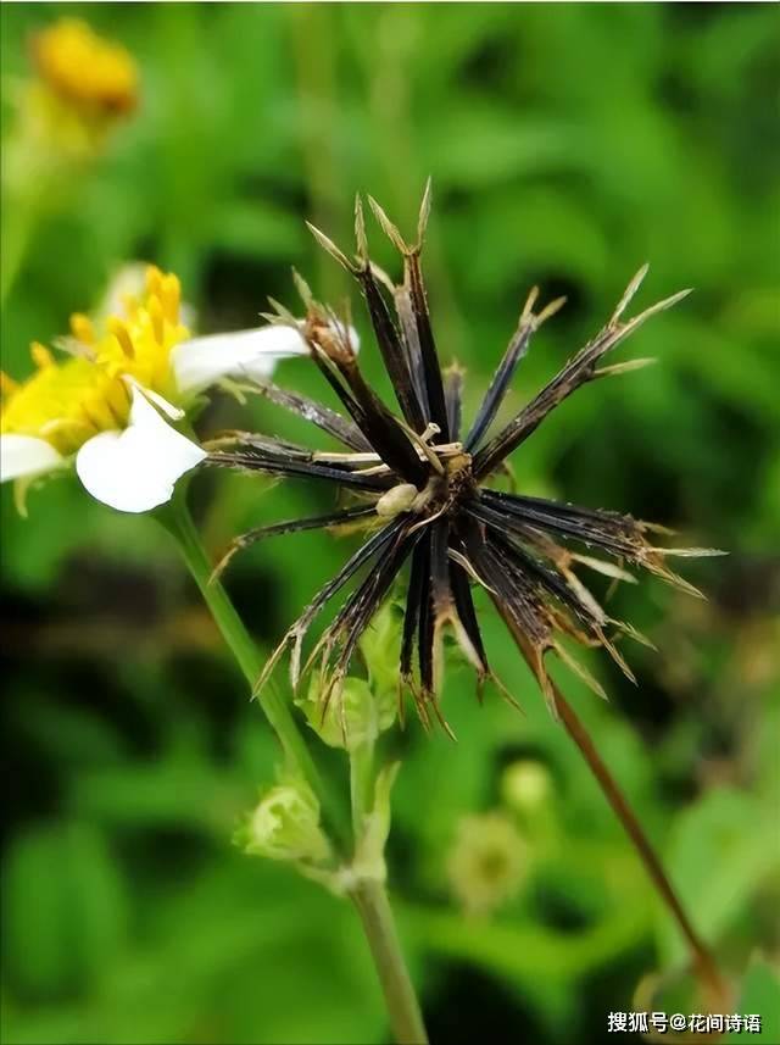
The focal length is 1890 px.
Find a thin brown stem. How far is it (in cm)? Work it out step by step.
Position in the image: (642, 846)
Edges: (552, 683), (723, 1000)
Size in the image = √((723 − 552)² + (1000 − 683)²) = 360 px
Physical size ≈ 1.7 cm
Depth = focal length × physical size ÷ size in the image = 1890 × 1.7 ÷ 360 = 8.9 cm
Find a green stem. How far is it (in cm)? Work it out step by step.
Position in the image: (304, 759)
Edges: (177, 495), (425, 1041)
Size in the image = √((425 − 177)² + (1041 − 495)²) = 600 px
Physical size ≈ 2.8 cm
Depth = focal length × physical size ÷ size in the image = 1890 × 2.8 ÷ 600 = 8.8 cm
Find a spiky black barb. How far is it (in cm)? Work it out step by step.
Position in the image: (444, 489)
Edges: (316, 229), (553, 709)
Size in the image = √((553 − 316)² + (709 − 229)²) = 535 px
Physical size ≈ 2.3 cm
Depth = focal length × physical size ÷ size in the image = 1890 × 2.3 ÷ 535 = 8.1 cm
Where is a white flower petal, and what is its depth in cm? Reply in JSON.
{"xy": [237, 356], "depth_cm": 8.9}
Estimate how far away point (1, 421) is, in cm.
9.4
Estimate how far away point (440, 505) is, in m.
0.08
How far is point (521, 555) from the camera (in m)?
0.08
